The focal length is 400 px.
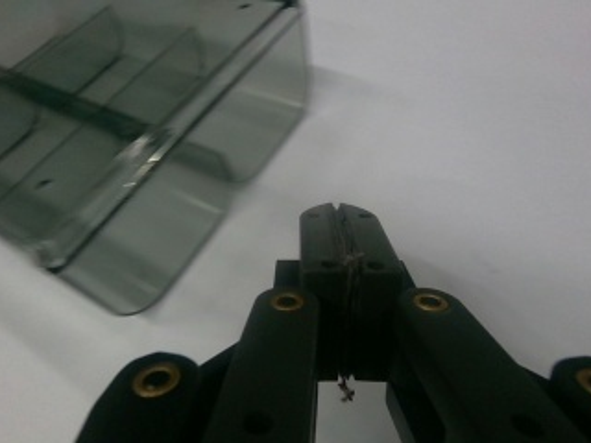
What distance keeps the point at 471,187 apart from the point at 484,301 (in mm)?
45

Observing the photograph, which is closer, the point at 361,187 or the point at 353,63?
the point at 361,187

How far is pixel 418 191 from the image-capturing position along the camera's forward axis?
152 millimetres

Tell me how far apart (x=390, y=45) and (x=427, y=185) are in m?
0.090

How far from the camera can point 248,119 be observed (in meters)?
0.156

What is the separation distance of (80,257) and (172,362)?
0.057 m

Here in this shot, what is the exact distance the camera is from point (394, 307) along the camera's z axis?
7.4cm

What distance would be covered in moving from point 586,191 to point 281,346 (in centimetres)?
13.7

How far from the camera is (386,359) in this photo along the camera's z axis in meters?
0.079

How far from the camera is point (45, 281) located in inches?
5.98

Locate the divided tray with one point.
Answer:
(126, 139)

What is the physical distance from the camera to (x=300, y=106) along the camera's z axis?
0.176 m

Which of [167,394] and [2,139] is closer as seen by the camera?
[167,394]

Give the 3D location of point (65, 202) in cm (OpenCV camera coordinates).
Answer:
(-9.8, -0.8, 17.0)

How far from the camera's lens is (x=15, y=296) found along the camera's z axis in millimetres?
150

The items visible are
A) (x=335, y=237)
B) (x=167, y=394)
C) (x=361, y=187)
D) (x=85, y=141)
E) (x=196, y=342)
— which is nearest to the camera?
(x=167, y=394)

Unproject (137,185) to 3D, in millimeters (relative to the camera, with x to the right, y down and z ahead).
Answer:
(-43, -10, 109)

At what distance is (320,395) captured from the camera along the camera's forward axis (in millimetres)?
117
